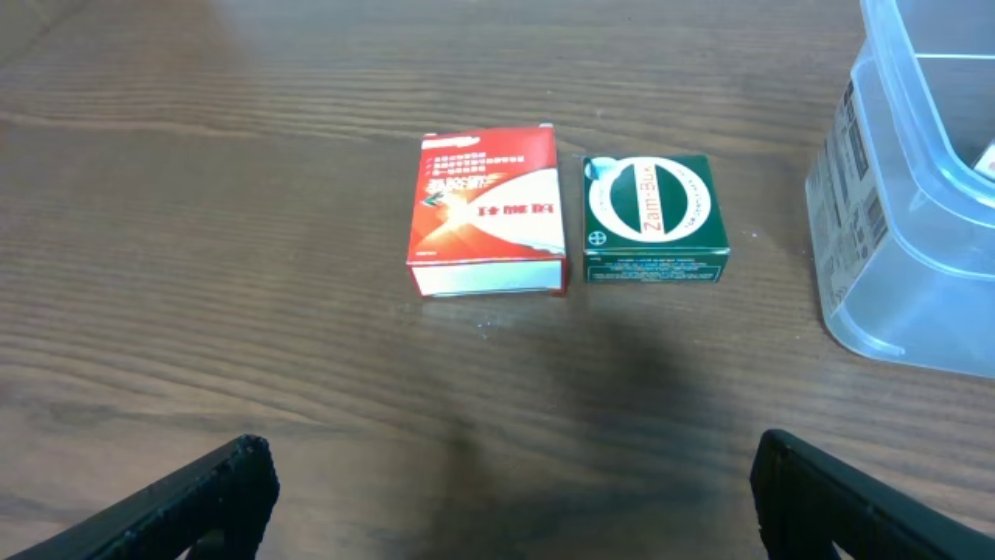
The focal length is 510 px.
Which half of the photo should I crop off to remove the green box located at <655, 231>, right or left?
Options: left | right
right
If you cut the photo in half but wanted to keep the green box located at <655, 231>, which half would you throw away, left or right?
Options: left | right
left
